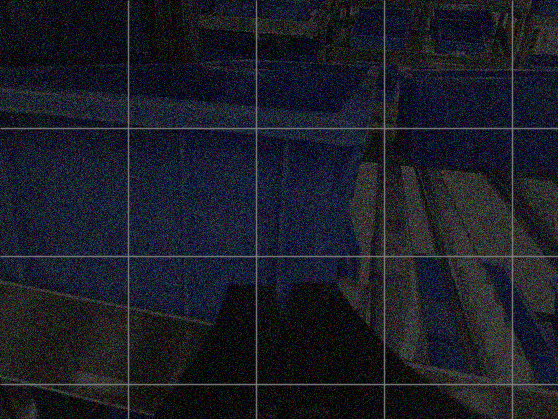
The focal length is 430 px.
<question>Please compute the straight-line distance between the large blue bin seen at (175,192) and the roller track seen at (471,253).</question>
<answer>Approximately 0.34 m.</answer>
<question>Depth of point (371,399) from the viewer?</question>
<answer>Approximately 0.07 m.</answer>
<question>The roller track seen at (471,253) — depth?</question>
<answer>Approximately 0.48 m.</answer>
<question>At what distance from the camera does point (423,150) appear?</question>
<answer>Approximately 0.82 m.</answer>
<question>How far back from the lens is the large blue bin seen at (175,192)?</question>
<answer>Approximately 0.28 m.</answer>
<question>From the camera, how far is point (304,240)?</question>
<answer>Approximately 0.27 m.</answer>
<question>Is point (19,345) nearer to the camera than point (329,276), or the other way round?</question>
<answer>Point (329,276).</answer>
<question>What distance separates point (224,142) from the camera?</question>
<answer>Approximately 0.26 m.</answer>
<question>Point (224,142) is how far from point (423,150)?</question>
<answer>Approximately 0.64 m.</answer>
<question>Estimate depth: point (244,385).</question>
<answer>Approximately 0.08 m.</answer>
